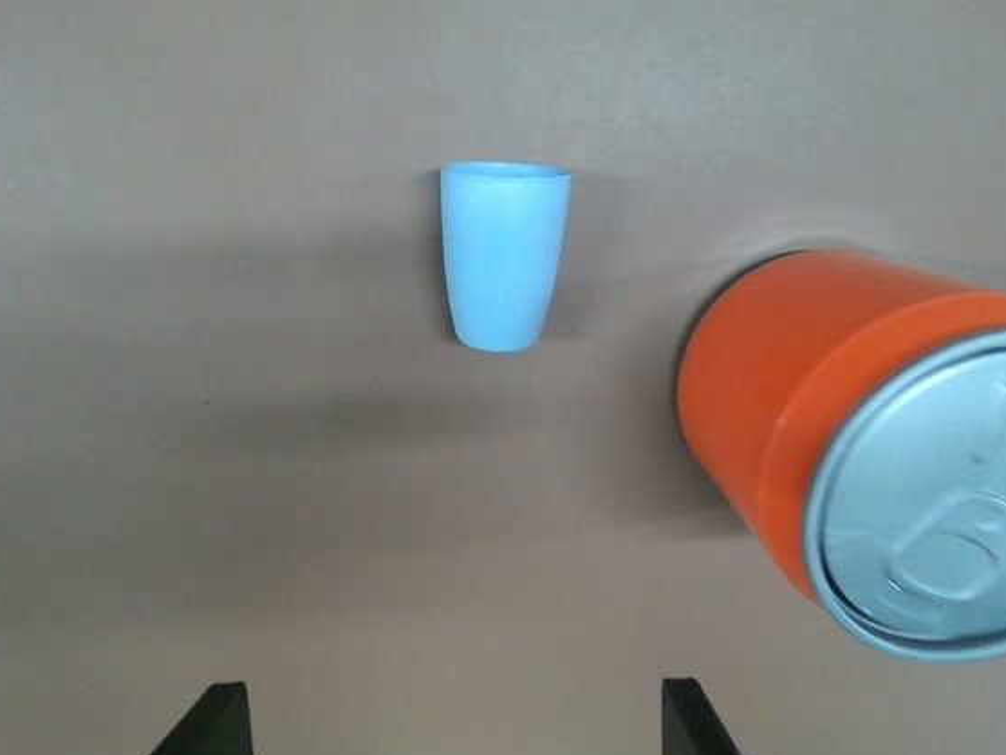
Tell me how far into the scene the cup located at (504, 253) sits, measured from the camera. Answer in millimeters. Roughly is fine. 399
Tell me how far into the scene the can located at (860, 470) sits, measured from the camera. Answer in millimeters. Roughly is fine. 303
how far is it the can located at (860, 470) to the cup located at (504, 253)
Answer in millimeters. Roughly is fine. 218
